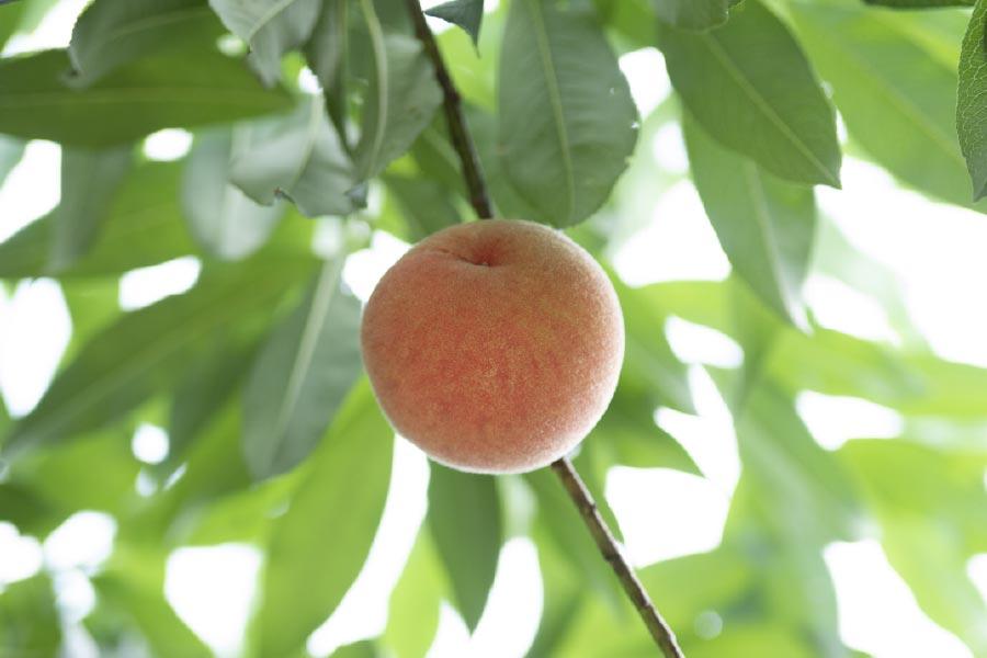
<question>which is nearer, the peach at <495, 344> or the narrow elongated leaf at <301, 376>
Return JSON.</question>
<answer>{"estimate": "peach"}</answer>
<question>For a 5 centimetres opening, is the peach at <495, 344> narrow enough? Return JSON.</question>
<answer>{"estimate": false}</answer>
<question>Find the true width of the narrow elongated leaf at <301, 376>. Use centimetres. Roughly is fine. Return JSON.</question>
<answer>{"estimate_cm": 3}</answer>
<question>Can you estimate how far the peach at <495, 344> is from the narrow elongated leaf at <301, 376>? Use centimetres. Roughly is fine. Return JSON.</question>
<answer>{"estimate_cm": 17}</answer>
